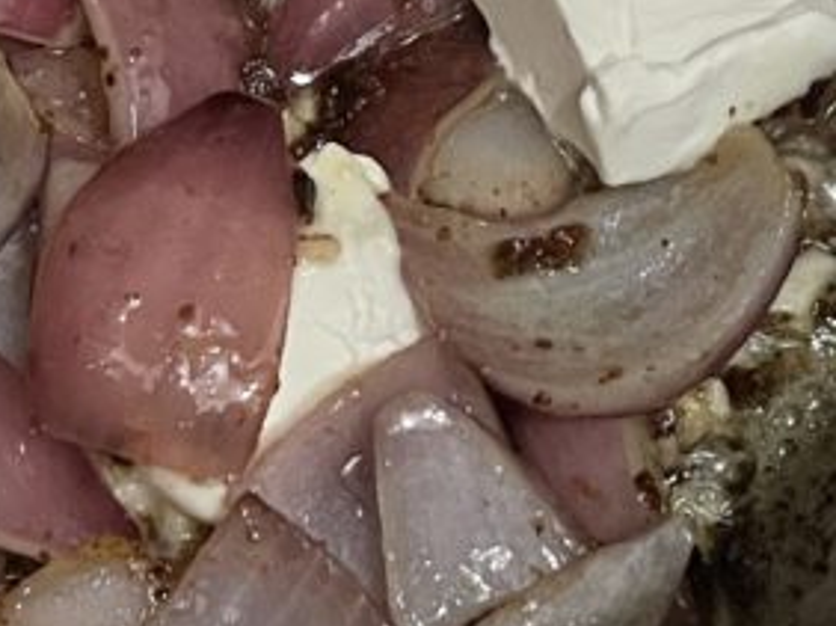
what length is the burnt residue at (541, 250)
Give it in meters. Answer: 0.012
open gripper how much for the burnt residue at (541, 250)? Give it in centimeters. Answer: 0.4
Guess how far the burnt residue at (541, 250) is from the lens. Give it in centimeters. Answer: 41.1
